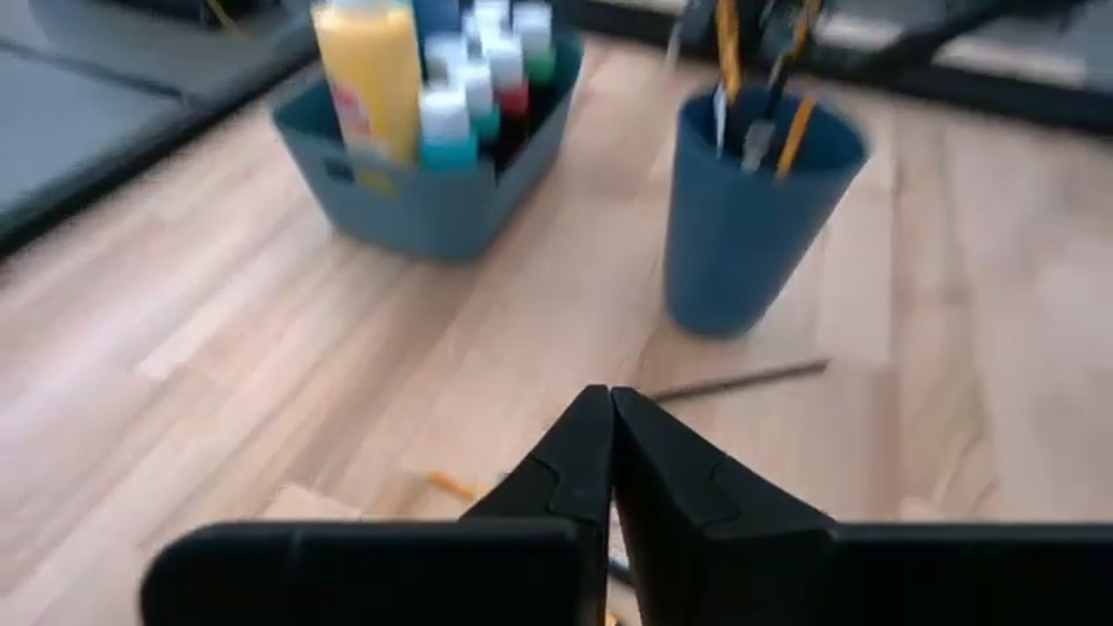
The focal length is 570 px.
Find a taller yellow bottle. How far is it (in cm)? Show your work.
Location: (366, 94)
Endpoints: (331, 89), (420, 73)
Span in pixels = √((420 − 331)² + (89 − 73)²) = 90 px
Real span ≈ 4.6 cm
Distance = focal length × real span ÷ span in pixels = 570 × 4.6 ÷ 90 = 29.1 cm
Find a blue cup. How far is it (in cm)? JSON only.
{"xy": [748, 218], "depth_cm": 25.3}
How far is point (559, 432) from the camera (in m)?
0.084
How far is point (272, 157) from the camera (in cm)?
43.3
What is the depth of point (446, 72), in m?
0.332
